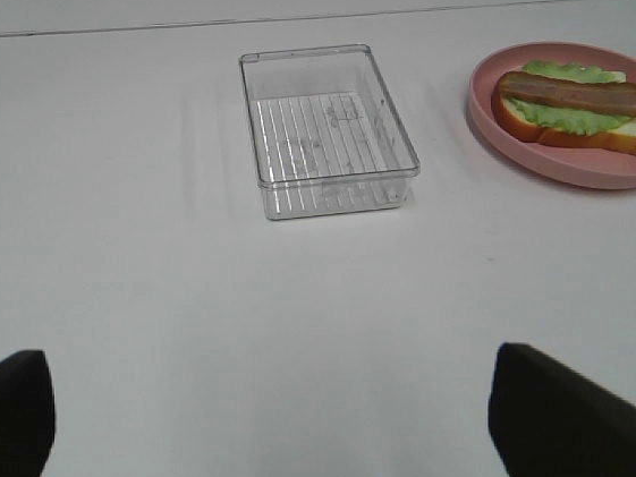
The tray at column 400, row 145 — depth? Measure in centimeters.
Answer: 49.4 cm
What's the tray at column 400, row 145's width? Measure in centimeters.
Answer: 14.5 cm
